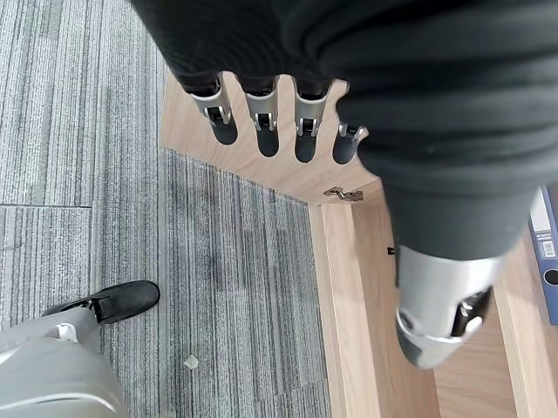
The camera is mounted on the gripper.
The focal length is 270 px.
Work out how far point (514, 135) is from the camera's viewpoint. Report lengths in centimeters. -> About 4.8cm from the camera.
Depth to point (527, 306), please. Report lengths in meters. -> About 0.392m from the camera.
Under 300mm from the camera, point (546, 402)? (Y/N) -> N
